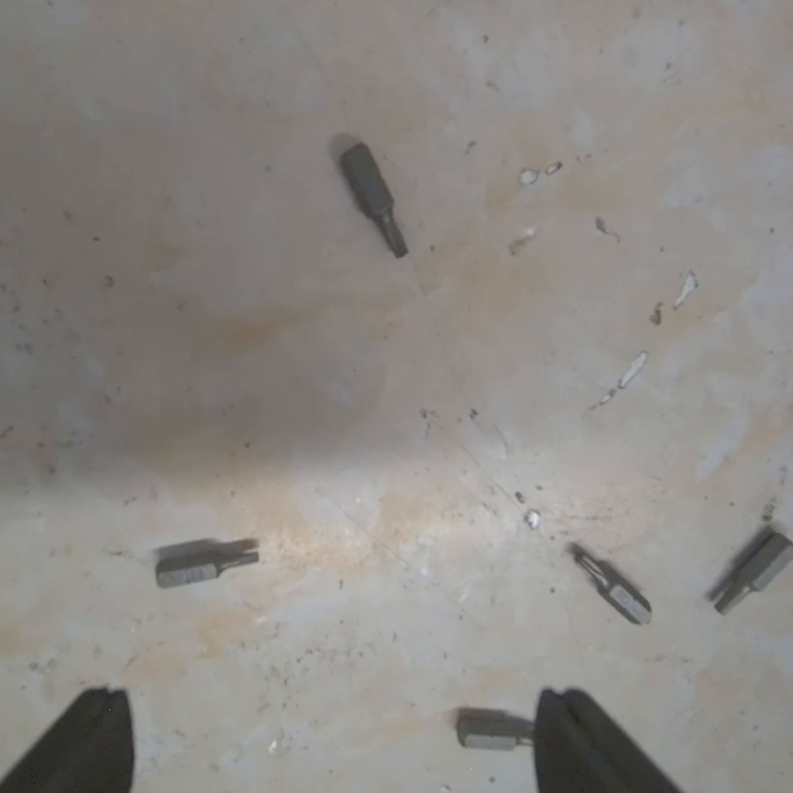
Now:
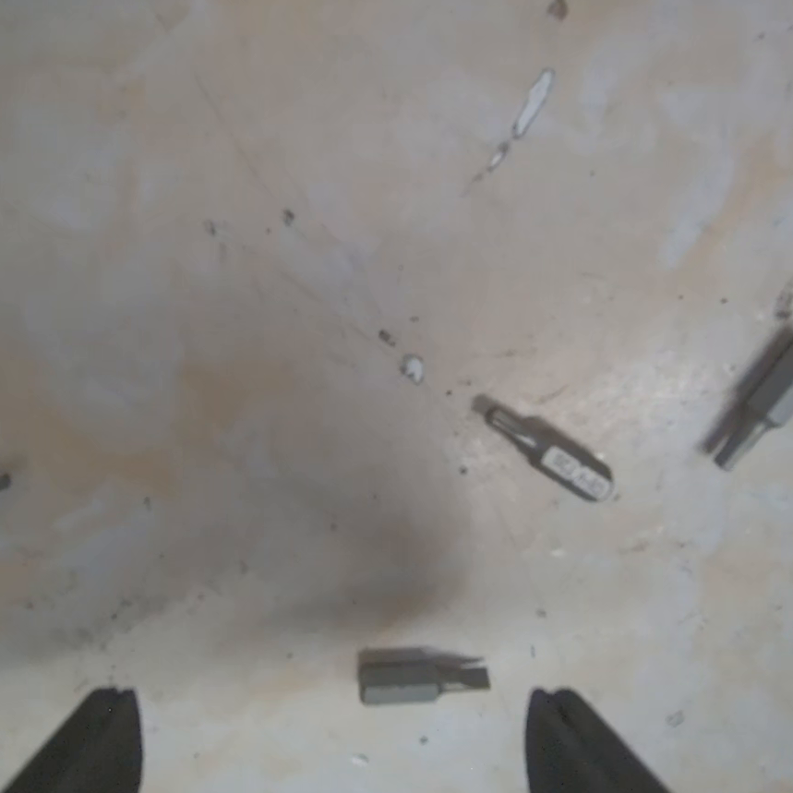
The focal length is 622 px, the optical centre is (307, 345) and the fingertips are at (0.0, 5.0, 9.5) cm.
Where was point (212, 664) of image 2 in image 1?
[358, 704]
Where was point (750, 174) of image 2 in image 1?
[756, 430]
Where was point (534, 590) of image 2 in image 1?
[586, 679]
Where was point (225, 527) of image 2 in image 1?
[389, 607]
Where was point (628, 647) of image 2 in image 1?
[642, 728]
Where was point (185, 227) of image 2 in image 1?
[408, 410]
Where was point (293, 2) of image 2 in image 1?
[502, 291]
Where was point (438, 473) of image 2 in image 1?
[536, 589]
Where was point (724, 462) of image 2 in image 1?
[721, 609]
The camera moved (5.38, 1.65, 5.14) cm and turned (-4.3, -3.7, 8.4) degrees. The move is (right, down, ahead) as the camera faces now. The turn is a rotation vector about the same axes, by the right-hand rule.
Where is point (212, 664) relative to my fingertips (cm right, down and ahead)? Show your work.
Match in image 1: (358, 704)
Lens distortion: small
Corrected for the turn = (358, 704) rotated by (4.3, 3.7, -8.4) degrees = (443, 634)
Disparity in x = 443 - 212 = 231 px
Pixels from centre = 443 - 307 = 136 px
Depth = (focal length × move right - pixels from centre × move ahead) / disparity = (622 × 5.38 - 136 × 5.14) / 231 = (3346.36 - 699.04) / 231 = 2647.32 / 231 = 11.5 cm
Right of the camera ≈ -1.8 cm
Down from the camera ≈ 5.5 cm
Offset = (right, down, depth) - fingertips = (-1.8, 5.5, 11.5) - (0.0, 5.0, 9.5) = (-1.8, 0.5, 2.0) cm
Is that point where the fingertips would close? no
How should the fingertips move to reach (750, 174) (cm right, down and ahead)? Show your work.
Match in image 1: (756, 430)
Lens distortion: small, but non-square pixels can throw off triangulation
Estimated depth ≈ 9.8 cm
Right of the camera = (x - centre x) × depth / focal length = (750 - 307) × 9.8 / 622 = 7.0 cm
Down from the camera = (y - centre y) × depth / focal length = (174 - 345) × 9.8 / 622 = -2.7 cm
Offset = (right, down, depth) - fingertips = (7.0, -2.7, 9.8) - (0.0, 5.0, 9.5) = (7.0, -7.7, 0.3) cm
Is that point where the fingertips would close? no
